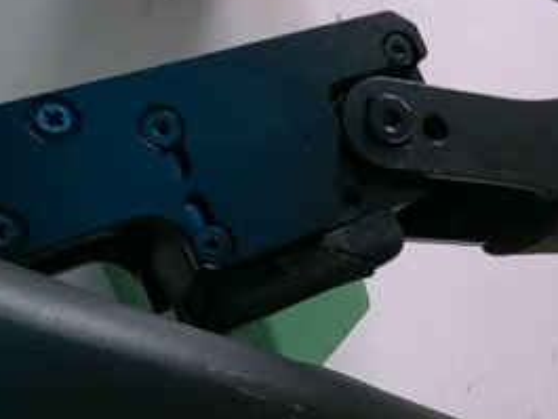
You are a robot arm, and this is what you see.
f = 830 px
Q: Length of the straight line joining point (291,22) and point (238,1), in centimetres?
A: 2.8 centimetres
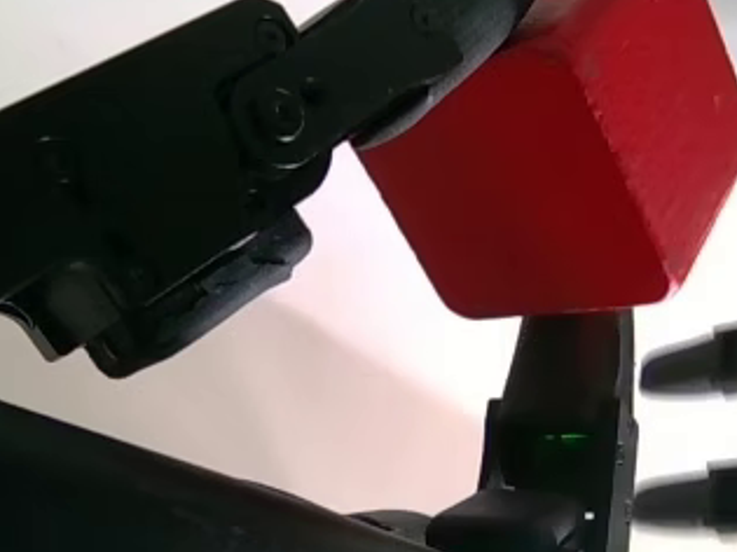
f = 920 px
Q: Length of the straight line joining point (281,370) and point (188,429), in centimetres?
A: 9.9 centimetres
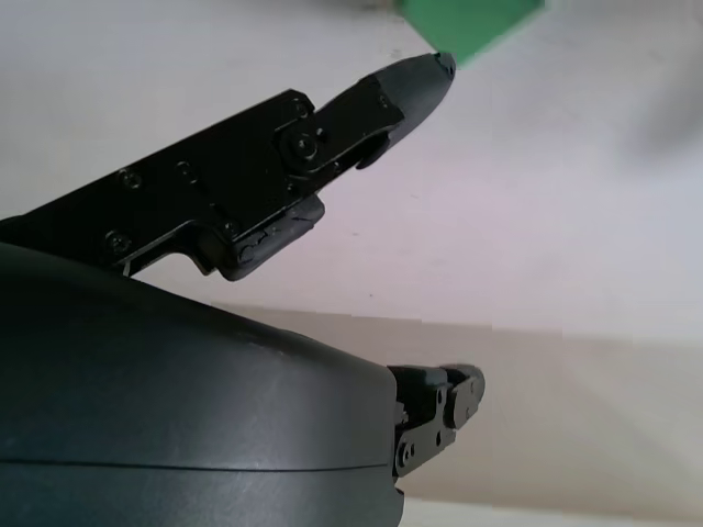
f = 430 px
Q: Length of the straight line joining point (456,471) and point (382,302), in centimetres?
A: 30.1 centimetres
